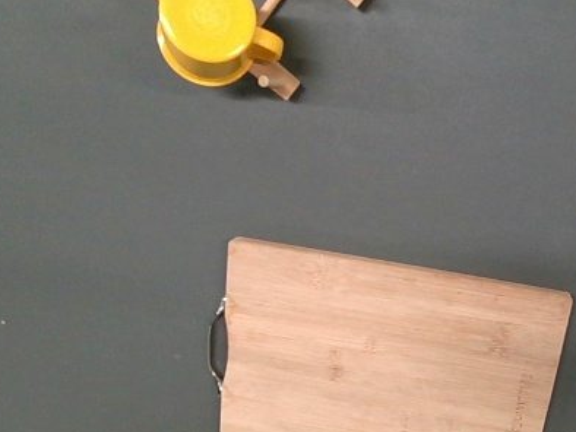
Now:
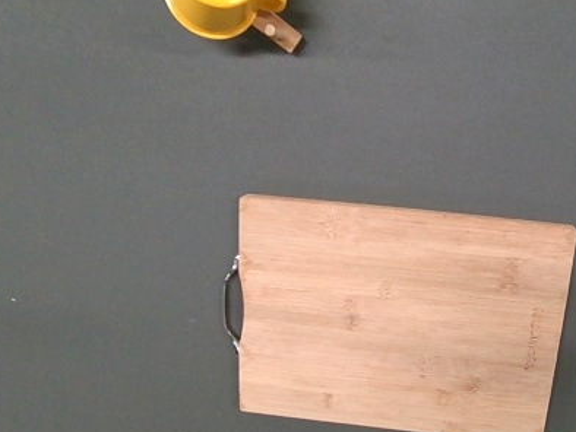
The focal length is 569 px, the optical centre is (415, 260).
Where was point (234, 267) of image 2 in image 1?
[220, 309]
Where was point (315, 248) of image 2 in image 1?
[302, 297]
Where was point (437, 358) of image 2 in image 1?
[421, 415]
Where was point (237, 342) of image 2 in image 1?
[220, 382]
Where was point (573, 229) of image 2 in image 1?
[569, 298]
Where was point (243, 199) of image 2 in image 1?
[232, 242]
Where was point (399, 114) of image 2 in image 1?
[396, 168]
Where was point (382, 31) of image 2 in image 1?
[382, 82]
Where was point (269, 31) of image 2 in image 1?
[263, 82]
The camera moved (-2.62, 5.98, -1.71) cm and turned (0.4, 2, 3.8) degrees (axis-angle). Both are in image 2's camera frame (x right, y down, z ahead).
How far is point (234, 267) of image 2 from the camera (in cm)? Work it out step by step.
In image 1: (220, 309)
Lens distortion: small
Corrected for the turn = (220, 309) rotated by (-0.4, -2, -3.8) degrees = (201, 327)
Shift in y = 327 − 267 = 60 px
Pixels from centre = 327 − 260 = 67 px
Depth = (focal length × move down − pixels from centre × move ahead) / shift = (569 × 5.98 − 67 × (-1.71)) / 60 = (3402.62 − (-114.57)) / 60 = 3517.19 / 60 = 58.6 cm
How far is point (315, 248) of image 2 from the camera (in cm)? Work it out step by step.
In image 1: (302, 297)
Lens distortion: small
Corrected for the turn = (302, 297) rotated by (-0.4, -2, -3.8) degrees = (284, 309)
Shift in y = 309 − 248 = 61 px
Pixels from centre = 309 − 260 = 49 px
Depth = (focal length × move down − pixels from centre × move ahead) / shift = (569 × 5.98 − 49 × (-1.71)) / 61 = (3402.62 − (-83.79)) / 61 = 3486.41 / 61 = 57.2 cm
